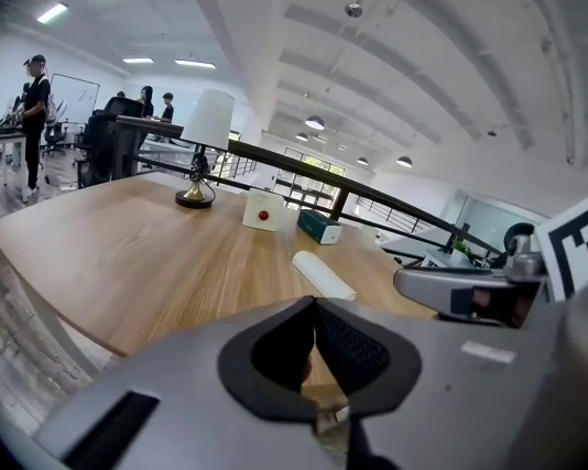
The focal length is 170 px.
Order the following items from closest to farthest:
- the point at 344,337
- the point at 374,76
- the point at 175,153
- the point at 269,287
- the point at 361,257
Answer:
the point at 344,337
the point at 269,287
the point at 361,257
the point at 175,153
the point at 374,76

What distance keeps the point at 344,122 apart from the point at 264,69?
3.238 meters

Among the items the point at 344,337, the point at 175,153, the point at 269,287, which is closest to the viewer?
the point at 344,337

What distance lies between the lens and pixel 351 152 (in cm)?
573.2

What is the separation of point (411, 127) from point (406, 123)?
0.688 ft

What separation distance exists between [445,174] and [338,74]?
4.399 m

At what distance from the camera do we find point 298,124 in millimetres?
5051

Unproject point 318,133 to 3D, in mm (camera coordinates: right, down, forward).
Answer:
(848, -3615, 5219)

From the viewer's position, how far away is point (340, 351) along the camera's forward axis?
0.079 m

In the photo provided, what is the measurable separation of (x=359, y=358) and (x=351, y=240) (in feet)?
2.307

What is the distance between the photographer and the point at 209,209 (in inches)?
21.47

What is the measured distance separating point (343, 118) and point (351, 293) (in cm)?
577.9

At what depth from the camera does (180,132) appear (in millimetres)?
739

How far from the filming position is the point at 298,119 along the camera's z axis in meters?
4.932

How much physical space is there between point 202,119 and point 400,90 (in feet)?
14.689

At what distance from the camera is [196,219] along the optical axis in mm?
457

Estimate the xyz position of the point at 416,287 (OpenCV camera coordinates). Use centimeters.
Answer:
(10.4, 4.8, 12.0)

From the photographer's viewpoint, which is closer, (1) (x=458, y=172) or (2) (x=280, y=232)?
(2) (x=280, y=232)

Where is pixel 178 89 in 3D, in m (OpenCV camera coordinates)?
(-3.460, -4.050, 3.241)

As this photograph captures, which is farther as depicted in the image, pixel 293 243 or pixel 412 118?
pixel 412 118

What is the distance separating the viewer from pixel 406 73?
193.6 centimetres

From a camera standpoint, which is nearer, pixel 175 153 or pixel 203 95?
pixel 203 95

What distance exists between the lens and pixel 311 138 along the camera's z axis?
533.1 cm
